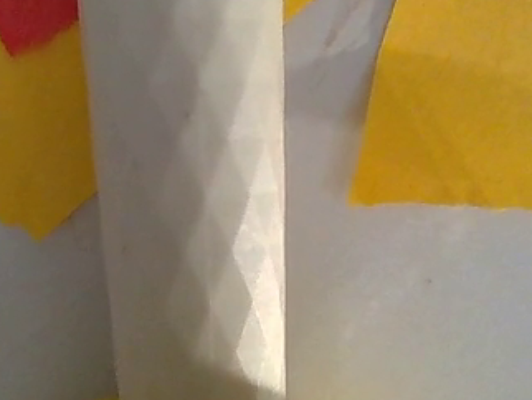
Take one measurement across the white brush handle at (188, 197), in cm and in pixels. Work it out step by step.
True span ~ 2.0 cm
Edges: (100, 198), (284, 197)
Span in pixels = sqrt((284 - 100)**2 + (198 - 197)**2) = 184 px
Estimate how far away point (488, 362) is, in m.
0.10
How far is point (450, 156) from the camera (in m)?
0.09
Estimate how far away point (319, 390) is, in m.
0.10
